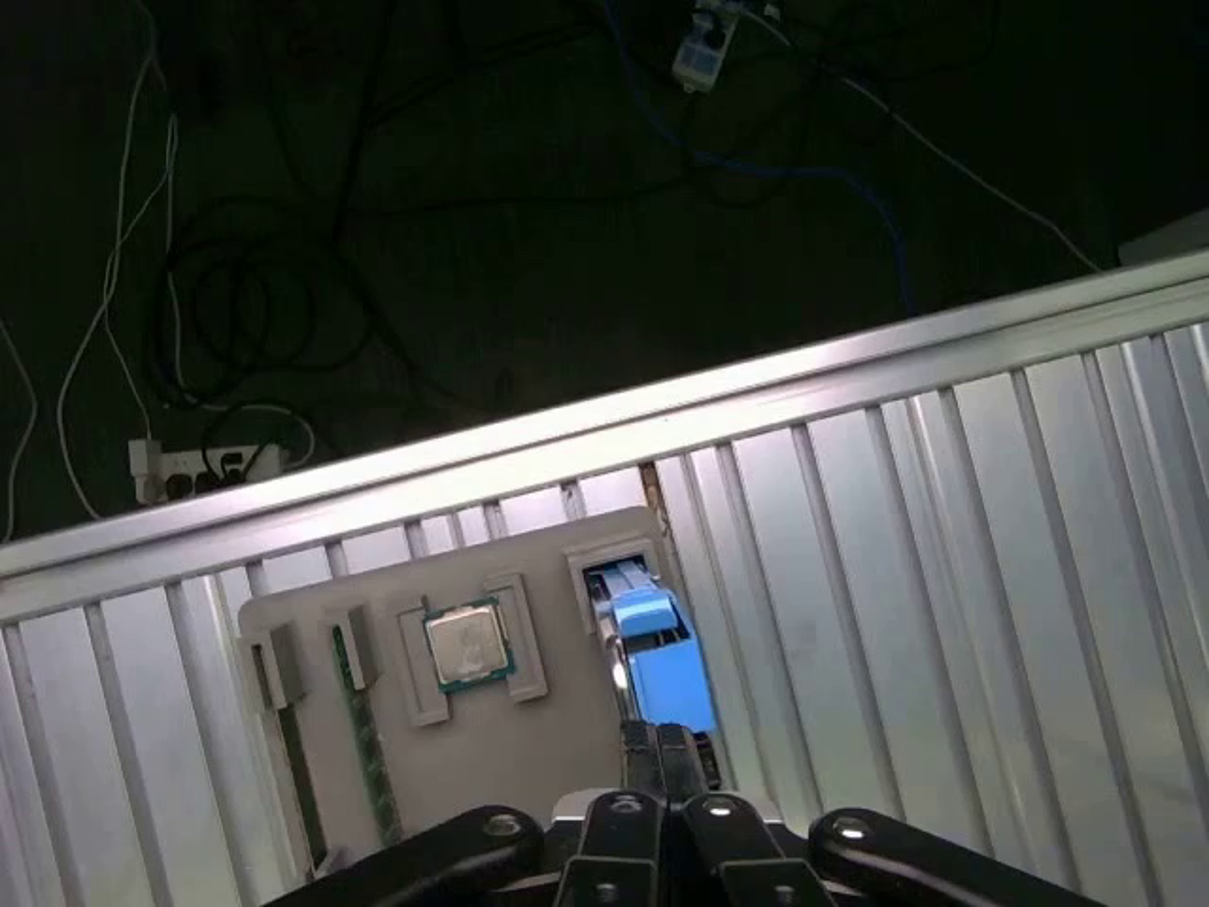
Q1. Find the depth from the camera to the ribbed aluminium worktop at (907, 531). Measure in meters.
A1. Roughly 0.381 m.

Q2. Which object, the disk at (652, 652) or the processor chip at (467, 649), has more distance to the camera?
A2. The processor chip is further.

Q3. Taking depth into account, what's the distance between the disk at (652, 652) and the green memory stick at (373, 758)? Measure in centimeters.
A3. It's about 19.5 cm.

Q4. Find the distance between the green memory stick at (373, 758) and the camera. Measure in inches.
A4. 13.5 in.

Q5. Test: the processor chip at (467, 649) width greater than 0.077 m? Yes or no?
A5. no

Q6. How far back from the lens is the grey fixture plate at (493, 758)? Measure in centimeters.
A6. Its depth is about 35.8 cm.

